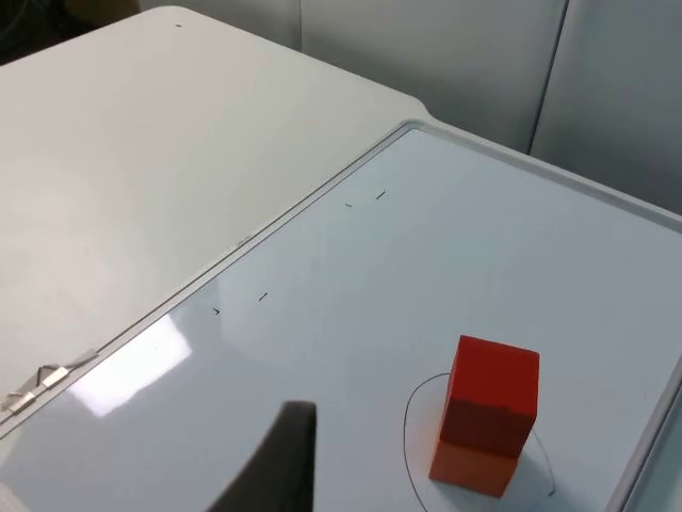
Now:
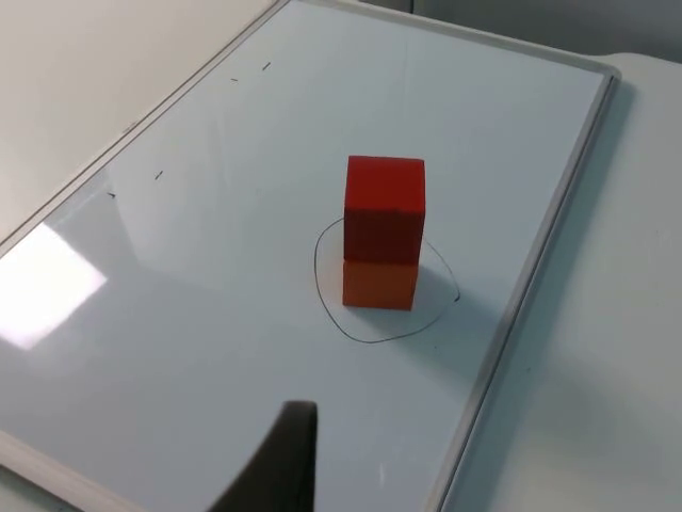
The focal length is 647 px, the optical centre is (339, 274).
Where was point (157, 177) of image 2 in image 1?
[260, 299]
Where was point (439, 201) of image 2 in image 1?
[541, 372]
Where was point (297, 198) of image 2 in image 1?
[395, 344]
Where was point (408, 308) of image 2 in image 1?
[498, 496]
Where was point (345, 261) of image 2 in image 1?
[440, 441]
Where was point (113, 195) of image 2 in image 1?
[218, 311]
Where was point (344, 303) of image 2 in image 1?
[430, 476]
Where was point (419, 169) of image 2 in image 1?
[534, 363]
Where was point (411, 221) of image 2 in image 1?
[520, 420]
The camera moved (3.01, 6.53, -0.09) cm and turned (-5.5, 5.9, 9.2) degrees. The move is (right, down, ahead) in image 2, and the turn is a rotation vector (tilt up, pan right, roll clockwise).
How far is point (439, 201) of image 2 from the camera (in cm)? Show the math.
Match in image 1: (541, 372)
Lens distortion: small
With the camera's turn undone = (541, 372) rotated by (5.5, -5.9, -9.2) degrees = (477, 281)
Shift in y = 281 - 201 = 80 px
Pixels from centre = 281 - 274 = 7 px
Depth = (focal length · move down - pixels from centre · move ahead) / shift = (647 · 6.53 - 7 · (-0.09)) / 80 = (4224.91 - (-0.63)) / 80 = 4225.54 / 80 = 52.8 cm
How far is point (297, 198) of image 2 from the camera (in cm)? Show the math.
Match in image 1: (395, 344)
Lens distortion: small
With the camera's turn undone = (395, 344) rotated by (5.5, -5.9, -9.2) degrees = (334, 277)
Shift in y = 277 - 198 = 79 px
Pixels from centre = 277 - 274 = 3 px
Depth = (focal length · move down - pixels from centre · move ahead) / shift = (647 · 6.53 - 3 · (-0.09)) / 79 = (4224.91 - (-0.27)) / 79 = 4225.18 / 79 = 53.5 cm
